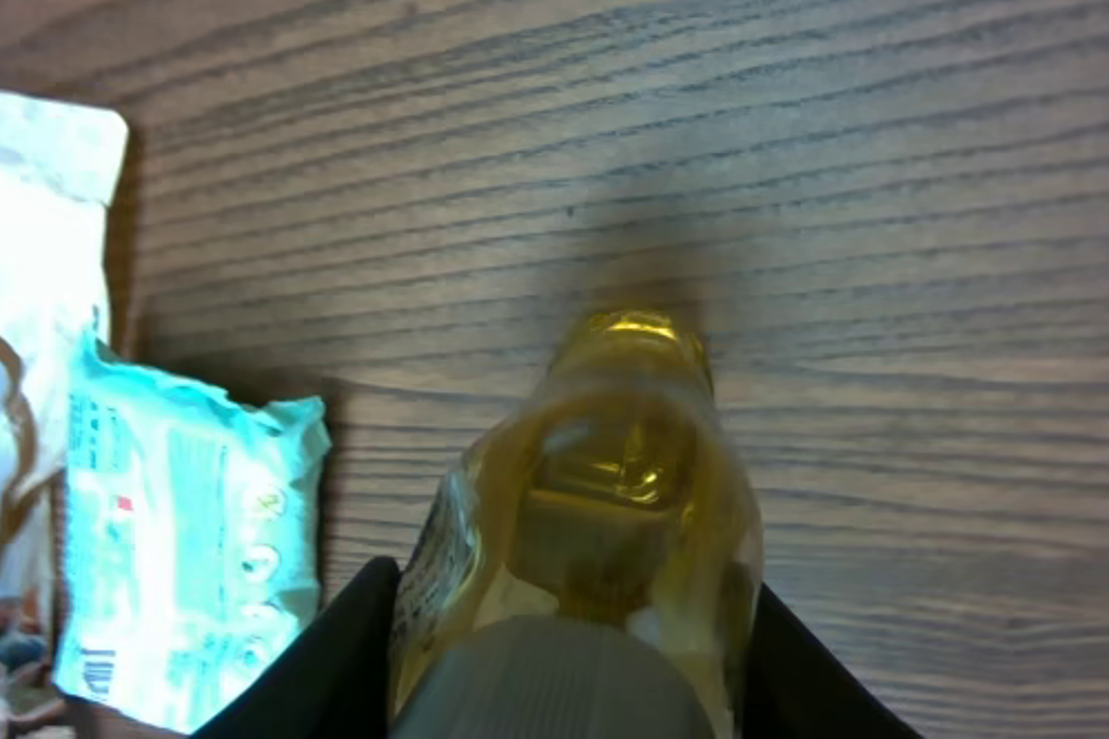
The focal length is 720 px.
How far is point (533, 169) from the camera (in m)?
0.199
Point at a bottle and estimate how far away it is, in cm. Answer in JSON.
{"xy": [595, 515], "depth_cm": 8.6}
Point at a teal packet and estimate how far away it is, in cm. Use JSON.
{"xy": [196, 469], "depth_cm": 18.6}
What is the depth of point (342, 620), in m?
0.075
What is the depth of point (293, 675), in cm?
6.5
